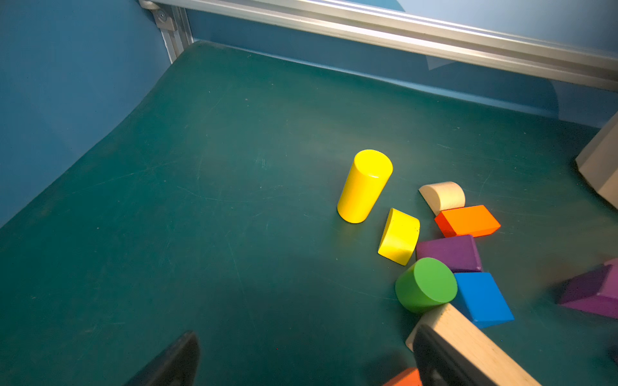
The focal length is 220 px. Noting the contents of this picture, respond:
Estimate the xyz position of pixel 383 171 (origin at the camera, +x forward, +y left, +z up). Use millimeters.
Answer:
(158, -58, 26)

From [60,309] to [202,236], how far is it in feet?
0.307

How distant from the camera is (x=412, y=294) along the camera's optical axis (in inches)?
5.87

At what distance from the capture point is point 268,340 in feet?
0.470

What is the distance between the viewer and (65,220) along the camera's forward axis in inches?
6.89

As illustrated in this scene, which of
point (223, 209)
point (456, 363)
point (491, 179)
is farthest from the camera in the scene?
point (491, 179)

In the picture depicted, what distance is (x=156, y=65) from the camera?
1.106ft

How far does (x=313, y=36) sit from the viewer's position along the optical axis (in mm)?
336

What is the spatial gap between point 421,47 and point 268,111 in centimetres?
21.6

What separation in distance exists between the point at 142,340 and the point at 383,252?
180 mm

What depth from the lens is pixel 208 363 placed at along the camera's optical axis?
0.133 metres

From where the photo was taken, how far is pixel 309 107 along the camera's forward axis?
0.970ft

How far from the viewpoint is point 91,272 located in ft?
0.510

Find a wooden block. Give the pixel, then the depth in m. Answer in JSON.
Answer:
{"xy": [469, 344], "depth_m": 0.127}

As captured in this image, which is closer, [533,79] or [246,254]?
[246,254]

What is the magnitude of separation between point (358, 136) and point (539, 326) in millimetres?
230

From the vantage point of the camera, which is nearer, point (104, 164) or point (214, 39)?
point (104, 164)

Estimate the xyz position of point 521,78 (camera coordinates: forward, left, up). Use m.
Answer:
(0.327, -0.327, 0.187)
